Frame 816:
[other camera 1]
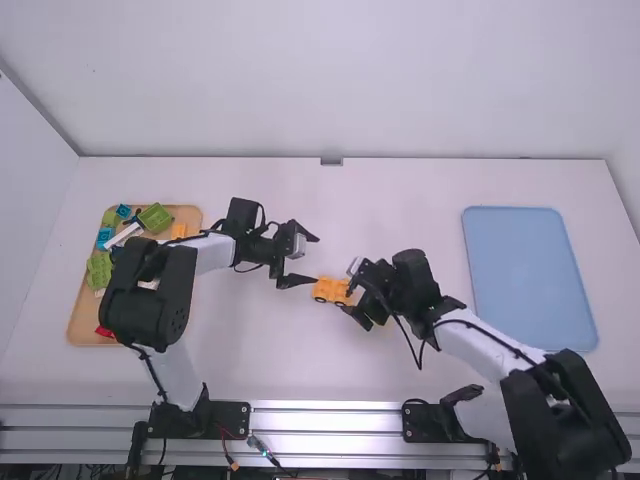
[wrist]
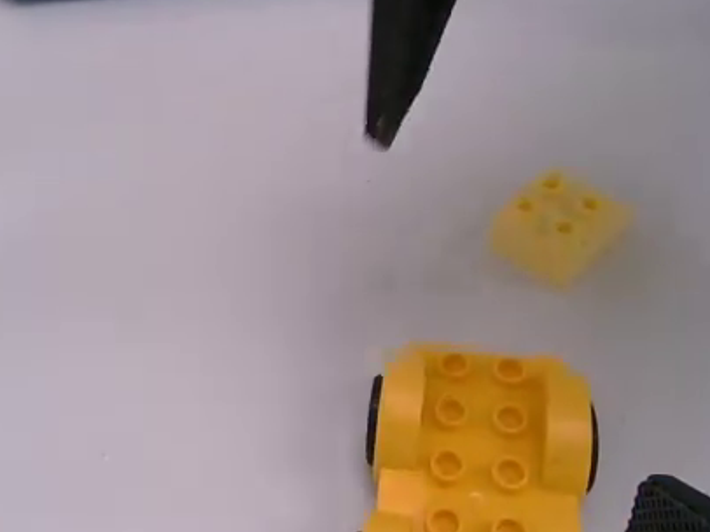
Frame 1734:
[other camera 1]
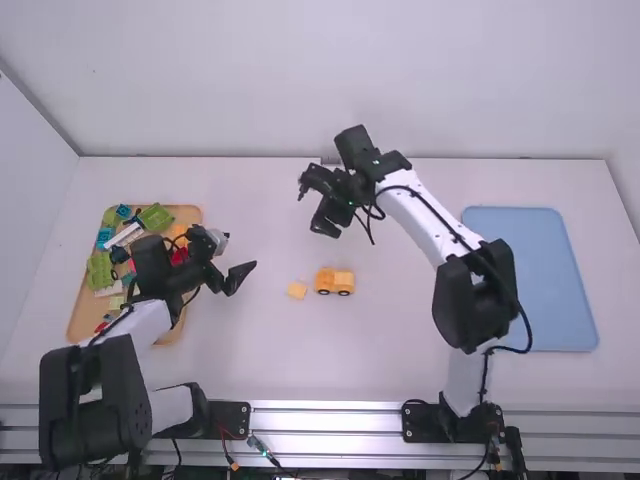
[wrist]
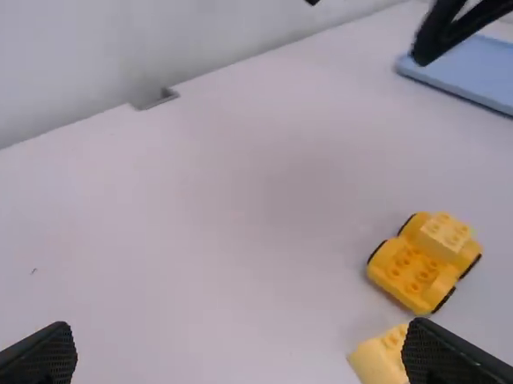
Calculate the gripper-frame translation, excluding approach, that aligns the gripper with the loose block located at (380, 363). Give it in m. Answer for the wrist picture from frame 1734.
0.092m to the right, 0.112m down
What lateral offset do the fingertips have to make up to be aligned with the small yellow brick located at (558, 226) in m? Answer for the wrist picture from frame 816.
0.091m to the right
